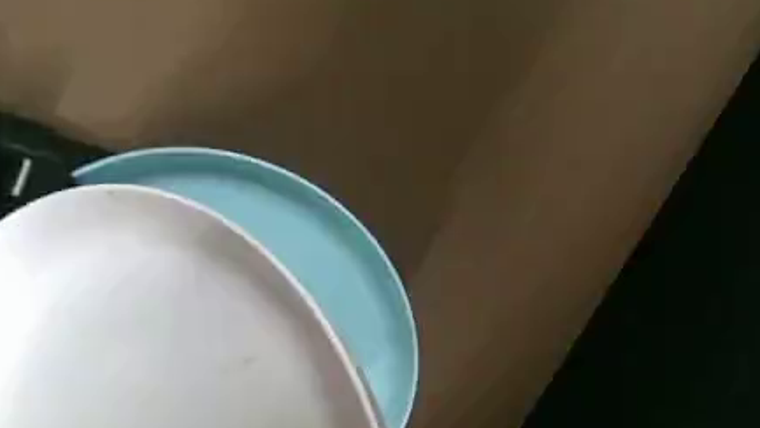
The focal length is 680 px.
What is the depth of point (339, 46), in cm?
33.7
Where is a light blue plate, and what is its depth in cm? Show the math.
Location: (302, 225)
Edges: (157, 149), (417, 363)
Apparent size = √((417 - 157)² + (363 - 149)²) = 337 px
Physical size ≈ 13.2 cm
Distance = focal length · physical size / apparent size = 680 · 13.2 / 337 = 26.6 cm
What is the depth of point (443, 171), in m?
0.43
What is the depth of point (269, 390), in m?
0.17
